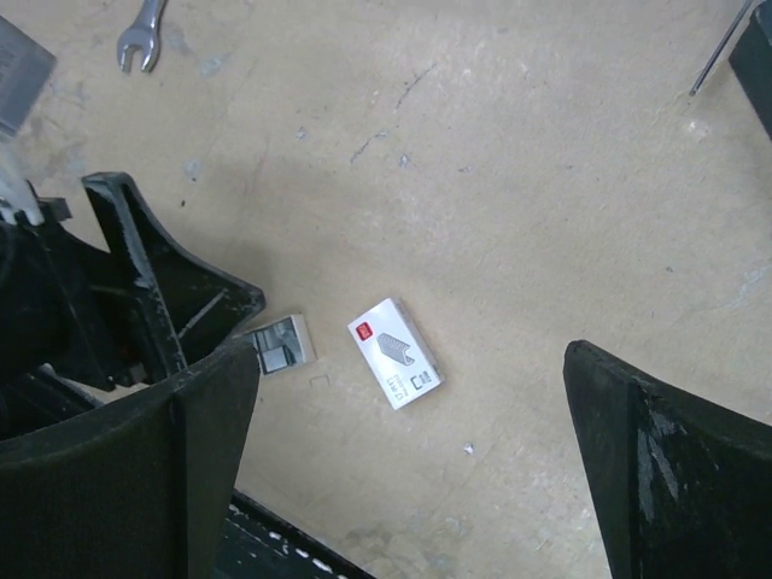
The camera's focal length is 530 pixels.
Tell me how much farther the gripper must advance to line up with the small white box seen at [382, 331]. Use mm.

83 mm

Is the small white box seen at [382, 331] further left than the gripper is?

Yes

